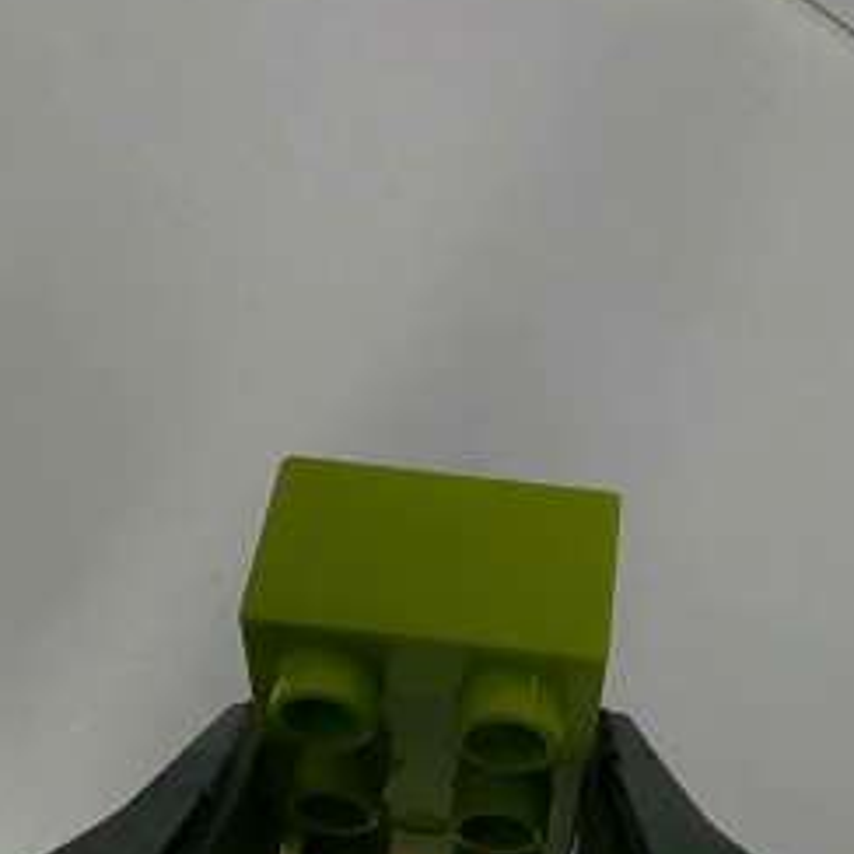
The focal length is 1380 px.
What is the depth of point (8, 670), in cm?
36.4
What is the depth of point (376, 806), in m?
0.13
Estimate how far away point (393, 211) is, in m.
0.42
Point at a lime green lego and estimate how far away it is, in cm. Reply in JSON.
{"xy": [425, 614], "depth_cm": 11.5}
